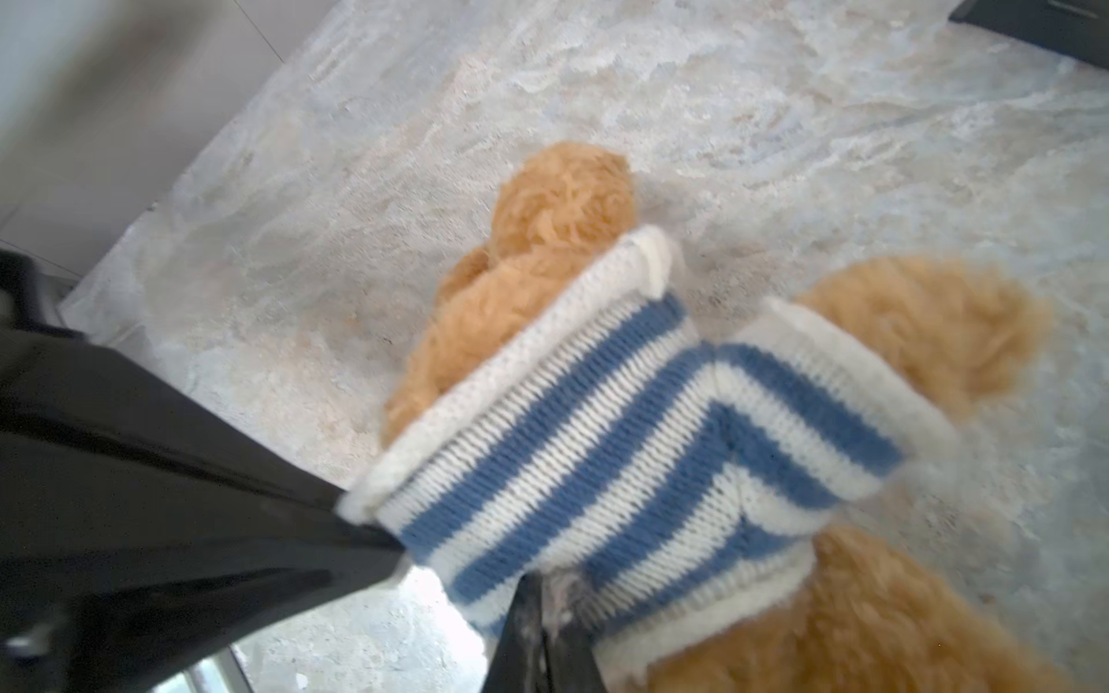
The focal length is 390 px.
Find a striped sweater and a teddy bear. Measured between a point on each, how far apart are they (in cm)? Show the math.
Striped sweater: pixel (656, 458), depth ≈ 8.5 cm
Teddy bear: pixel (598, 443), depth ≈ 8.5 cm
Gap across the image ≈ 1.3 cm
Depth gap = 8.5 − 8.5 = 0.0 cm
Total distance = √(gap across the image² + depth gap²) = √(1.3² + 0.0²) = 1.3 cm
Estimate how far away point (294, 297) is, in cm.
30.9
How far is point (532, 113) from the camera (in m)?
0.30
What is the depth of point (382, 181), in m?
0.33
